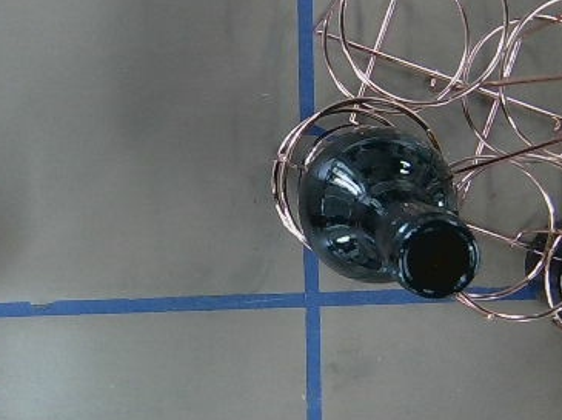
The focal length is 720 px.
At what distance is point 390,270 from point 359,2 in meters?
0.289

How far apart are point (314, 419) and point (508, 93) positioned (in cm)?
25.6

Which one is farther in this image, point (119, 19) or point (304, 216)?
point (119, 19)

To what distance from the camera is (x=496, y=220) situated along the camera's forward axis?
0.494 meters

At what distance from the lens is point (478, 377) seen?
50.0cm

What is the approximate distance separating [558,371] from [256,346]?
0.208 m

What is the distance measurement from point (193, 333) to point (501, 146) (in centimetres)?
24.2

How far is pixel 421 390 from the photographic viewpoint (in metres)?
0.497

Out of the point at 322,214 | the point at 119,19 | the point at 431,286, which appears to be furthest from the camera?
the point at 119,19

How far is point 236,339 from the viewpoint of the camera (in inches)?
19.08

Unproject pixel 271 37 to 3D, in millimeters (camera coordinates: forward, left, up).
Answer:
(475, 6, 114)

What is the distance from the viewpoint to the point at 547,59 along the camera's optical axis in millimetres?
491

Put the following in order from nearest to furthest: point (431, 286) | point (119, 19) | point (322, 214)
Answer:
1. point (431, 286)
2. point (322, 214)
3. point (119, 19)

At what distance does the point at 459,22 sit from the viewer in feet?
1.588

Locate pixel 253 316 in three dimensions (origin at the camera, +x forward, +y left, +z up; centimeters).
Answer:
(48.5, 1.9, -7.2)

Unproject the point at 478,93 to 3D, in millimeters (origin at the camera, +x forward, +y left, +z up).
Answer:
(489, -131, 78)

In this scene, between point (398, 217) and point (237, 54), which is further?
point (237, 54)

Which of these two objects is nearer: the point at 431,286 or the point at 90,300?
the point at 431,286

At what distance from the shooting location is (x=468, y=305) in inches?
19.13

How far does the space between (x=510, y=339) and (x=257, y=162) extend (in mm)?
211

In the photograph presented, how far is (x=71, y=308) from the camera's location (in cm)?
47.4

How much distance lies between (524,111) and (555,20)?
0.197 feet

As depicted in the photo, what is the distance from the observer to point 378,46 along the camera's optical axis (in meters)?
0.479
